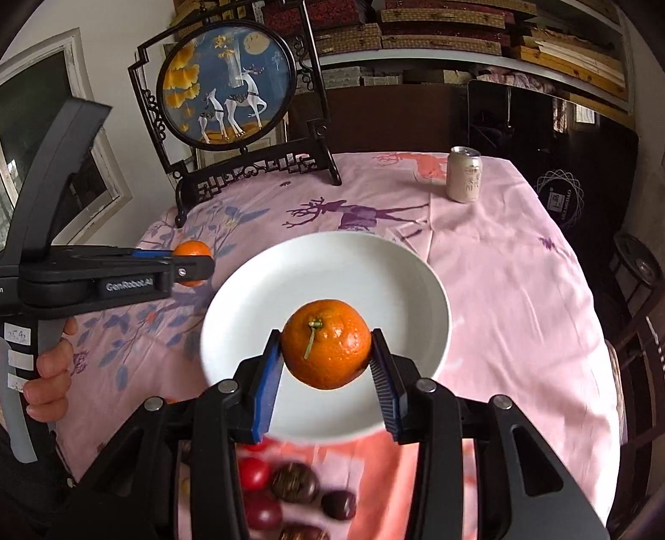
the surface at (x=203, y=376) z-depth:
25 cm
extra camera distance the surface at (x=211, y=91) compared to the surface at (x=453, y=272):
11 cm
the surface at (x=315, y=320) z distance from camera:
11 cm
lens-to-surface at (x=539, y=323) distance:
22 cm
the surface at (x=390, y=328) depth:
26 cm
